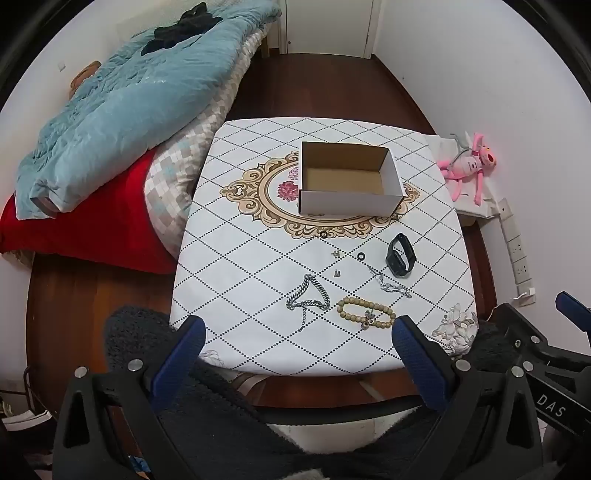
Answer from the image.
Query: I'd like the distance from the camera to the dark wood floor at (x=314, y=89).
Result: That's 129.3 centimetres.
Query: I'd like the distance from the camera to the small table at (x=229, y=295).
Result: That's 35.0 centimetres.
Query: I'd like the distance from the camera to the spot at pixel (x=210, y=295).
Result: That's 34.9 centimetres.
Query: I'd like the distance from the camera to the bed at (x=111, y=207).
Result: That's 38.4 centimetres.
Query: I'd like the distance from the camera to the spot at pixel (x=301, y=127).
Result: That's 49.8 centimetres.
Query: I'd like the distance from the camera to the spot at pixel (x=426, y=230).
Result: That's 39.6 centimetres.
